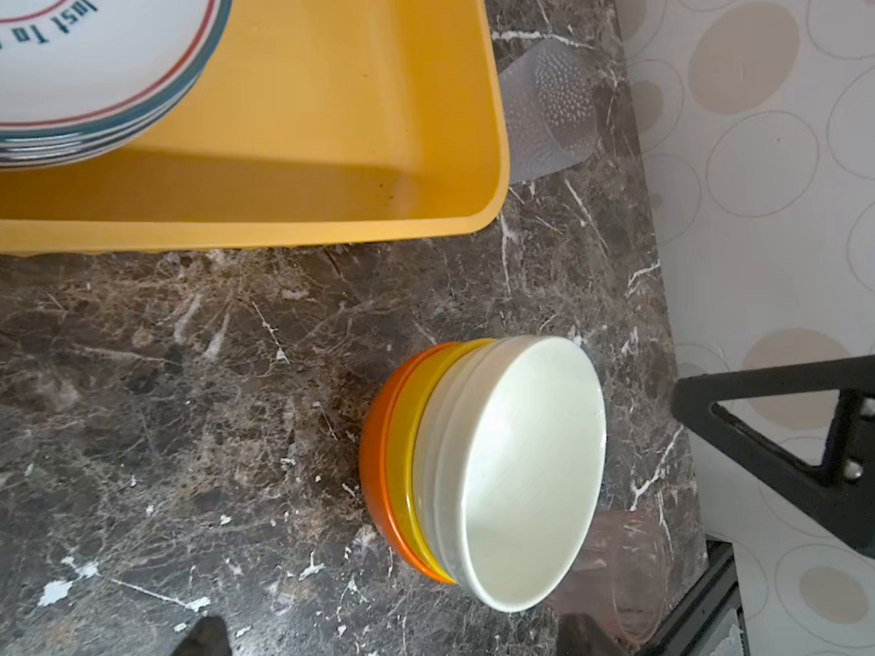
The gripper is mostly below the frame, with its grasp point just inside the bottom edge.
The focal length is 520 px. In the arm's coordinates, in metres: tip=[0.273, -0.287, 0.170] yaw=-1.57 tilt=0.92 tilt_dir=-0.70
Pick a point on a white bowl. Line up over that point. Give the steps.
White bowl: pixel (509, 476)
Spot straight below the gripper: (132, 546)
Error right in the image ≈ 0.167 m
Error up in the image ≈ 0.025 m
Image right, in the arm's axes = (cos(yaw), sin(yaw)) = (cos(-1.57), sin(-1.57)) = (0.001, -1.000)
Image up, in the arm's axes = (-sin(yaw), cos(yaw)) = (1.000, 0.001)
Move = error right × image right + error up × image up = 0.167 × (0.001, -1.000) + 0.025 × (1.000, 0.001) = (0.025, -0.167) m
Target = tip + move = (0.273, -0.287) + (0.025, -0.167) = (0.298, -0.454) m
Length of the move = √(0.025² + (-0.167)²) = 0.169 m
Lined up already (within 0.02 m)? 0.169 ≥ 0.02, so no
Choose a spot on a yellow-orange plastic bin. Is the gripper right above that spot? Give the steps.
Yellow-orange plastic bin: pixel (334, 135)
Spot straight below the gripper: (132, 546)
Error right in the image ≈ 0.088 m
Error up in the image ≈ 0.206 m
Image right, in the arm's axes = (cos(yaw), sin(yaw)) = (cos(-1.57), sin(-1.57)) = (0.001, -1.000)
Image up, in the arm's axes = (-sin(yaw), cos(yaw)) = (1.000, 0.001)
Move = error right × image right + error up × image up = 0.088 × (0.001, -1.000) + 0.206 × (1.000, 0.001) = (0.206, -0.088) m
Target = tip + move = (0.273, -0.287) + (0.206, -0.088) = (0.479, -0.375) m
Length of the move = √(0.206² + (-0.088)²) = 0.224 m
Lined up (within 0.02 m)? 0.224 ≥ 0.02, so no
